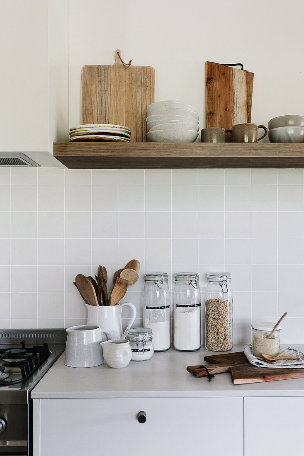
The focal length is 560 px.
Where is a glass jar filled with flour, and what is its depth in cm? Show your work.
Position in the image: (186, 312)
Endpoints: (186, 272), (186, 350)
Size in the image = 350 - 272 = 78 px
Physical size ≈ 28.2 cm
Depth = focal length · physical size / size in the image = 560 · 28.2 / 78 = 202.5 cm
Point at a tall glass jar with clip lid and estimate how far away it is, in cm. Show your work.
Position in the image: (157, 309)
Endpoints: (154, 273), (160, 350)
Size in the image = √((160 - 154)² + (350 - 273)²) = 77 px
Physical size ≈ 28.2 cm
Depth = focal length · physical size / size in the image = 560 · 28.2 / 77 = 205.1 cm
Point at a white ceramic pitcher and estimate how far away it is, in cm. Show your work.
Position in the image: (110, 318)
Endpoints: (87, 314), (133, 322)
Size in the image = √((133 - 87)² + (322 - 314)²) = 47 px
Physical size ≈ 16.3 cm
Depth = focal length · physical size / size in the image = 560 · 16.3 / 47 = 194.2 cm
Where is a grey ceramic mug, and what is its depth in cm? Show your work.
Position in the image: (246, 132)
Endpoints: (227, 131), (267, 131)
Size in the image = 267 - 227 = 40 px
Physical size ≈ 13.7 cm
Depth = focal length · physical size / size in the image = 560 · 13.7 / 40 = 191.8 cm
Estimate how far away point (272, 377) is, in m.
1.743
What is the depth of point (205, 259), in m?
2.109
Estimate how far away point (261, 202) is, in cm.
211.4
